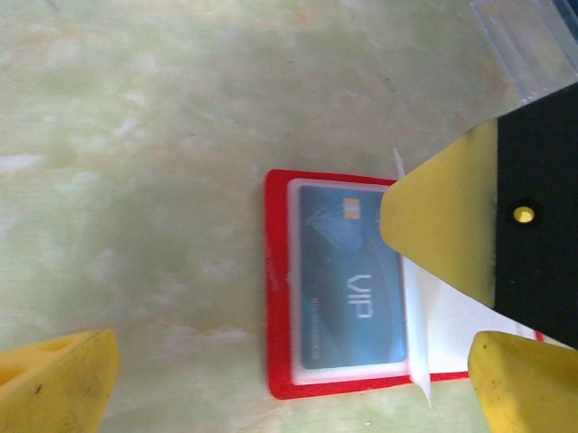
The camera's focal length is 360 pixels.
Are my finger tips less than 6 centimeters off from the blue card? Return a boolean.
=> false
